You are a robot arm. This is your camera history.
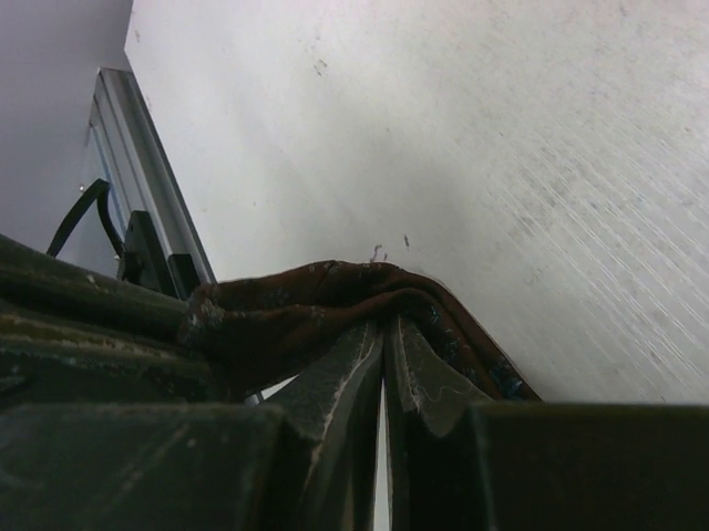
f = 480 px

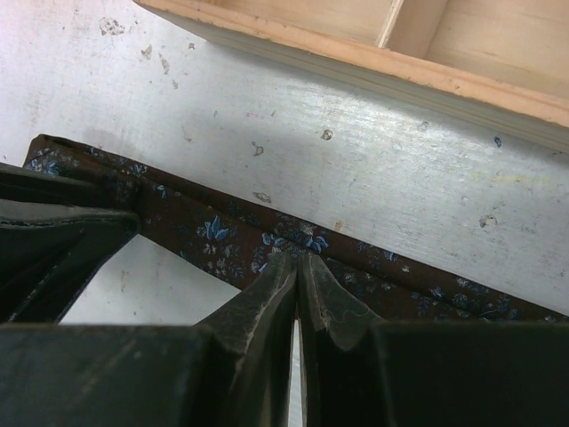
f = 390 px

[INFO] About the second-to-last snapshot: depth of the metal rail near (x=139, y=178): 15 inches
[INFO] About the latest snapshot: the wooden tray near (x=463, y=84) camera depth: 4 inches
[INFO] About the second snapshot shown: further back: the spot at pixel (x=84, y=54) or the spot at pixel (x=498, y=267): the spot at pixel (x=84, y=54)
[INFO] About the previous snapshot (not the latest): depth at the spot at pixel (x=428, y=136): 6 inches
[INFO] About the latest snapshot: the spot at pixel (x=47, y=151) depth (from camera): 8 inches
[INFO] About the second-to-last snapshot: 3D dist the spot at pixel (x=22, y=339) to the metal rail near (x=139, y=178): 13 inches
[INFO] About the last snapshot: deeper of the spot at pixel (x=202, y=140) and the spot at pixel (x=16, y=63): the spot at pixel (x=16, y=63)
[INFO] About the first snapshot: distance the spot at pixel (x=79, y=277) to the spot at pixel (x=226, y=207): 7 inches
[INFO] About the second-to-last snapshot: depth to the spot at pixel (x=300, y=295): 5 inches
